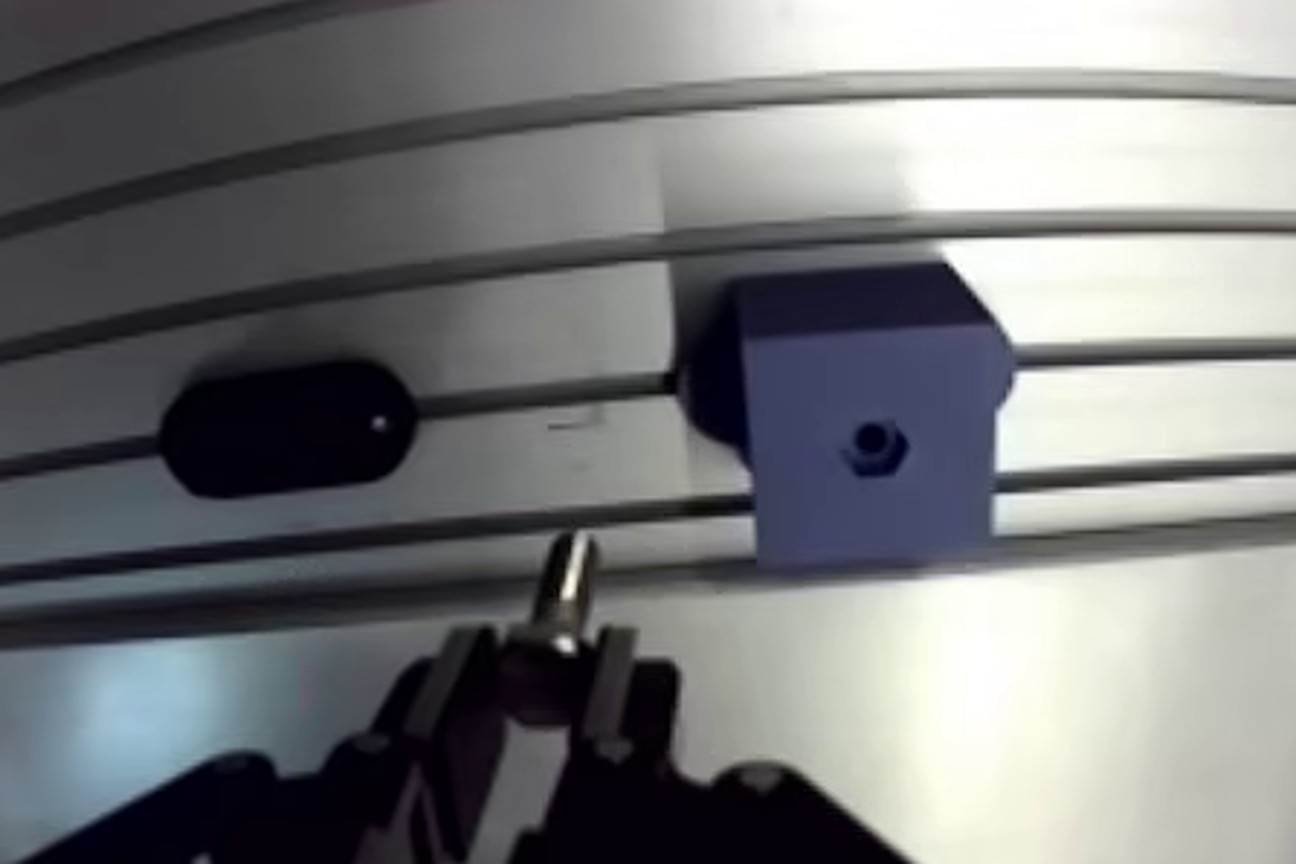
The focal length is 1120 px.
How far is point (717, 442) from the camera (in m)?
0.390
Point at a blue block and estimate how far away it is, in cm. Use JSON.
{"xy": [874, 343], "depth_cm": 31.3}
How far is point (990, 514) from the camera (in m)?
0.341
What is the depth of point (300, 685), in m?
0.437
